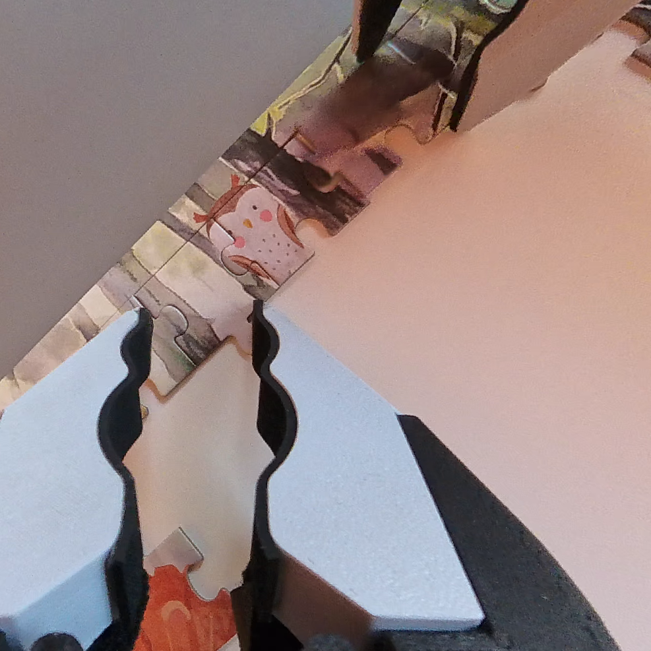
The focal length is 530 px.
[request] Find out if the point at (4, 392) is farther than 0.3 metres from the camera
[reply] no
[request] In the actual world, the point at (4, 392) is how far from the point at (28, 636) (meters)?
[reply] 0.124 metres
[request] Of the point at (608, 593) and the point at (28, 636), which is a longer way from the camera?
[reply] the point at (608, 593)
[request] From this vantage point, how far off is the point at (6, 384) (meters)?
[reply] 0.156 metres
